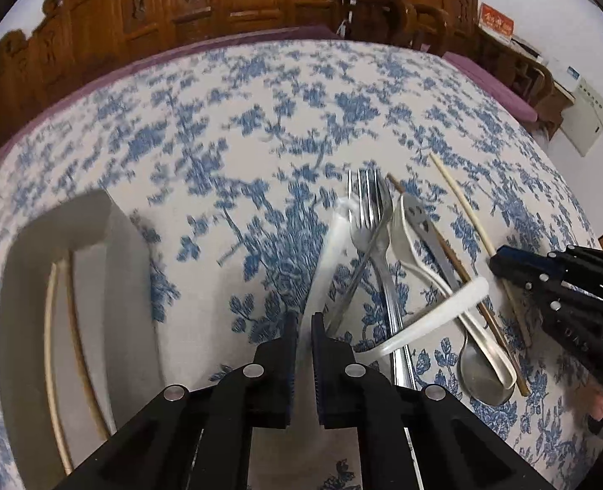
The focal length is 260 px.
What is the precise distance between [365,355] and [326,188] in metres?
0.12

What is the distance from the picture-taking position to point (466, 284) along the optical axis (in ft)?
0.50

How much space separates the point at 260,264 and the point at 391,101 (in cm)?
26.0

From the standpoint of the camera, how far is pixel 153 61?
64.5 centimetres

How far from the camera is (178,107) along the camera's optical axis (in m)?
0.25

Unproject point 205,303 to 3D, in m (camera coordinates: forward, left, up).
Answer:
(0.143, 0.057, -0.034)

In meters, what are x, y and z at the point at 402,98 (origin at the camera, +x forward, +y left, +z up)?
(0.277, -0.130, 0.192)

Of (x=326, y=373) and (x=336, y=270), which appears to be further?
(x=336, y=270)

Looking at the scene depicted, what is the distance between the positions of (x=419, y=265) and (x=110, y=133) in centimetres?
36.2

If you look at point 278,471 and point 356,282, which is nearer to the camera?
point 278,471

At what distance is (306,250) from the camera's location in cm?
16.3

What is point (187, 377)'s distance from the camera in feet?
0.40

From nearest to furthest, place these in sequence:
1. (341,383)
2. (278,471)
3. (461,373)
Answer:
(341,383), (278,471), (461,373)

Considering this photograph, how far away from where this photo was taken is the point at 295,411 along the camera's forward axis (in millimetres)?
116

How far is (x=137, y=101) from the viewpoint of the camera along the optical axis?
273mm

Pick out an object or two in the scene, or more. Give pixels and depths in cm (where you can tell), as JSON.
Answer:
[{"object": "metal spoon", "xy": [479, 365], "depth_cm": 12.4}, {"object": "red sign", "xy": [496, 19]}, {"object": "steel fork", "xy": [368, 215], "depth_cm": 17.6}, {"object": "white spoon", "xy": [326, 261], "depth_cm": 15.9}, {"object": "blue-floral tablecloth", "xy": [238, 148], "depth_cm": 21.0}, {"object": "grey tray", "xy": [125, 273], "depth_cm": 11.4}]

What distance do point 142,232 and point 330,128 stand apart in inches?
7.44

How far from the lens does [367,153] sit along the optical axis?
0.21m
